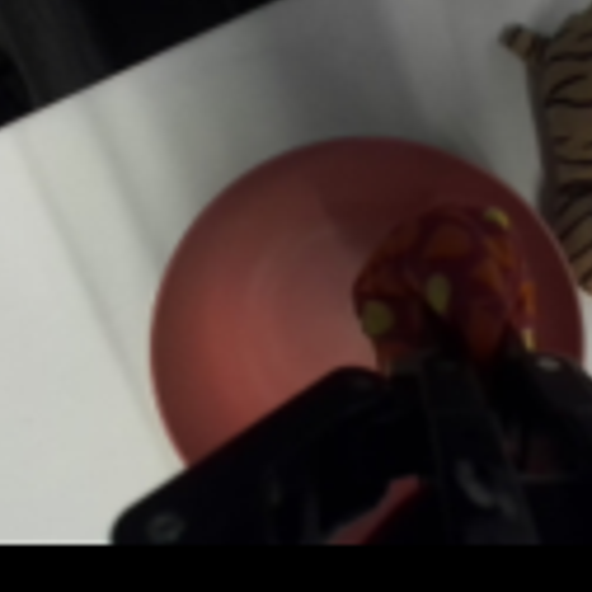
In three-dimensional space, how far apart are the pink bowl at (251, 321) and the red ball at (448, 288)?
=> Approximately 16.4 cm
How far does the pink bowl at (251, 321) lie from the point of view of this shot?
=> Approximately 29.2 cm
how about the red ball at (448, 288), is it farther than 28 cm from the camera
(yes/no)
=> No
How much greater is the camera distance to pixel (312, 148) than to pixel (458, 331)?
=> Approximately 9.0 cm
